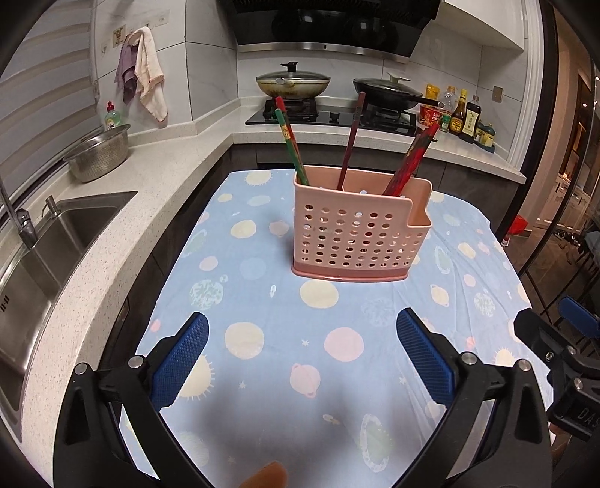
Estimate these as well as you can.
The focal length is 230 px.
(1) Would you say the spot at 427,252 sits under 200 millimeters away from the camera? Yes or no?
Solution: No.
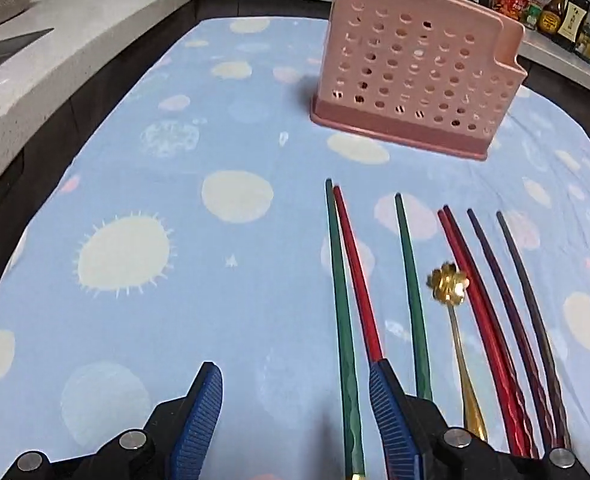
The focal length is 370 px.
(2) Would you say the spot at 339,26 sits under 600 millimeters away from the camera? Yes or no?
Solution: Yes.
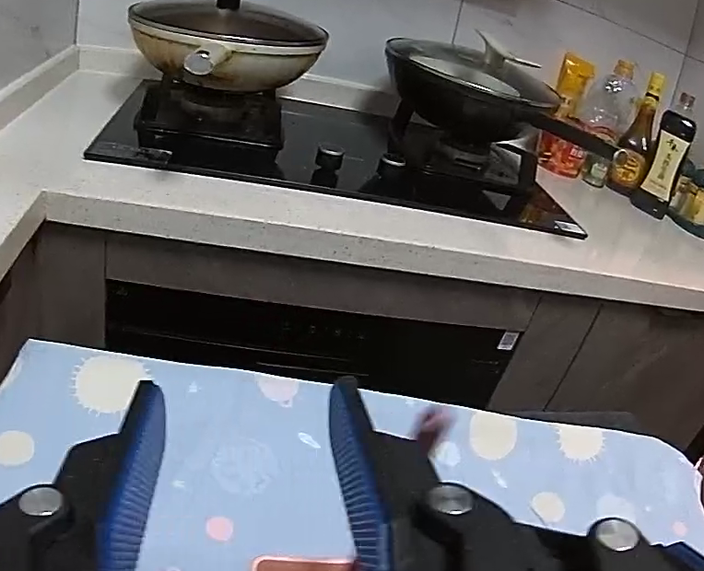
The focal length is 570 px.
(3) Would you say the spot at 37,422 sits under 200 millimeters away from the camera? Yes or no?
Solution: No.
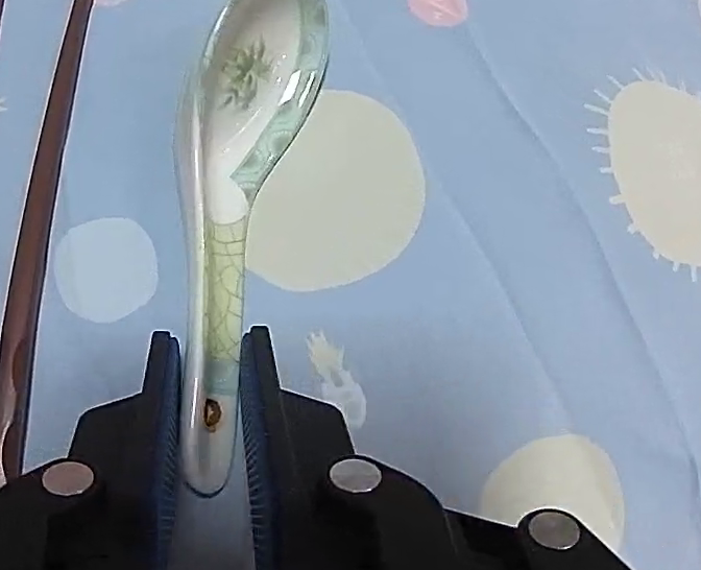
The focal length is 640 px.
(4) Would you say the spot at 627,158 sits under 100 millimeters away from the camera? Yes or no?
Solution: No.
